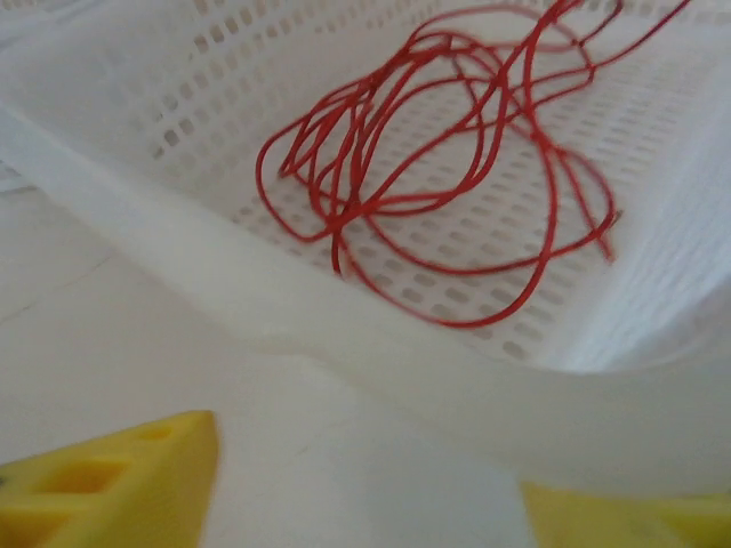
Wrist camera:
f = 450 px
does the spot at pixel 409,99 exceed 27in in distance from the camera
No.
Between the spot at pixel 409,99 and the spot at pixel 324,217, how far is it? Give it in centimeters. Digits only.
11
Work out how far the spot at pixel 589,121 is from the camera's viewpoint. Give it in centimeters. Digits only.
24
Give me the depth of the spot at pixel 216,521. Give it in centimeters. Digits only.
15
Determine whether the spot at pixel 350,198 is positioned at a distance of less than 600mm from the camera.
Yes.
